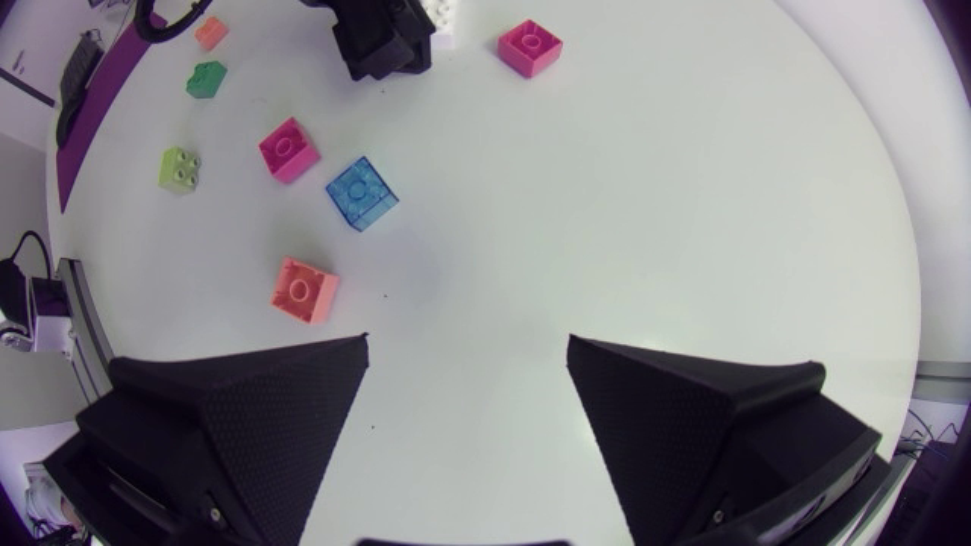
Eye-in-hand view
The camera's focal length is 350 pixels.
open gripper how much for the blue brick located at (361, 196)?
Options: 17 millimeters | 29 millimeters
29 millimeters
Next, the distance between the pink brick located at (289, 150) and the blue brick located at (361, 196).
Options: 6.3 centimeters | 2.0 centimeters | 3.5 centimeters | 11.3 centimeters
6.3 centimeters
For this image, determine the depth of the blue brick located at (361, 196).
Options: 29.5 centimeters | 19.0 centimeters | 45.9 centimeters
19.0 centimeters
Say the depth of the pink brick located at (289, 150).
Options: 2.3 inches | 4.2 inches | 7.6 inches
7.6 inches
